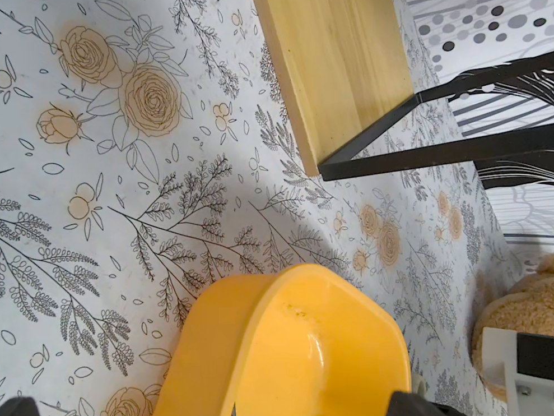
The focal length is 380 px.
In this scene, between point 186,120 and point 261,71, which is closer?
point 186,120

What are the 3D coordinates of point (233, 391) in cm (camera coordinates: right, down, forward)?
(-2.0, 7.4, 16.7)

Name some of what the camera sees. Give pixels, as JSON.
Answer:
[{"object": "orange-yellow storage box", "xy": [249, 359]}]

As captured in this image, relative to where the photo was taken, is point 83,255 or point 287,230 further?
point 287,230

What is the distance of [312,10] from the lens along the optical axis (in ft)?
1.009

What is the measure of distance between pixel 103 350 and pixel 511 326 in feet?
1.581

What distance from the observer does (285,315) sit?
0.901 feet

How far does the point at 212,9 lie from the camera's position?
0.243m

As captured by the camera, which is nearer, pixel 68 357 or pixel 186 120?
pixel 68 357

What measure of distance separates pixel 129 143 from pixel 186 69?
62mm

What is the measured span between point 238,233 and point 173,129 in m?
0.078

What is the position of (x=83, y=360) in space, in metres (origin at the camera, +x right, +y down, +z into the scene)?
(-0.094, 0.069, 0.172)

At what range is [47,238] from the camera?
16.1 cm

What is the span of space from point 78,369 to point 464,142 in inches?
9.19

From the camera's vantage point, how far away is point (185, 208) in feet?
0.725

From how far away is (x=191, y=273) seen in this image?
0.728 feet

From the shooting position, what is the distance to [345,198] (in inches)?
13.77

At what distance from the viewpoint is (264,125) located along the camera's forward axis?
0.906 feet
